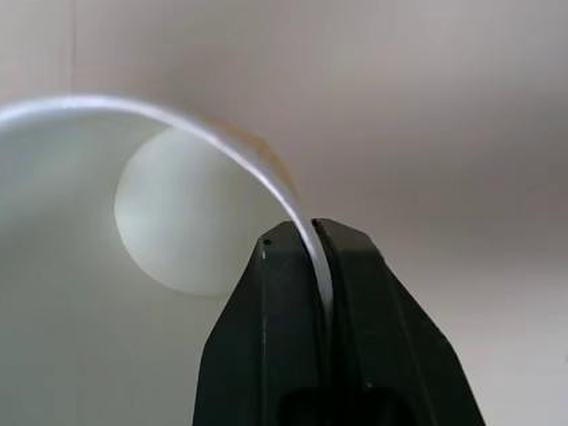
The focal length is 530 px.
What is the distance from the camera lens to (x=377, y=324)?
6.7 centimetres

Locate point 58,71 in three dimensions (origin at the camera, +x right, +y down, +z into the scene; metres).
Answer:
(-0.129, -0.081, 0.292)

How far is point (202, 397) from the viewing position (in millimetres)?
61

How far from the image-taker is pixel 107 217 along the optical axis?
0.151 m

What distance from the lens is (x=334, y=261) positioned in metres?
0.076

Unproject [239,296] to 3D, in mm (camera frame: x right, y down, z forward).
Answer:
(-6, 11, 72)

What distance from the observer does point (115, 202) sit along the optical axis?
0.152 meters

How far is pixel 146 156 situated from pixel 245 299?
9.0 cm

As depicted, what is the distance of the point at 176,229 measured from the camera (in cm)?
15.4

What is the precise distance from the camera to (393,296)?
0.071 m

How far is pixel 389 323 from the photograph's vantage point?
0.219 feet

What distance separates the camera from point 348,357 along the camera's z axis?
0.063 m

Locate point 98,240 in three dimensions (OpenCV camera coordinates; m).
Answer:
(-0.052, 0.008, 0.146)
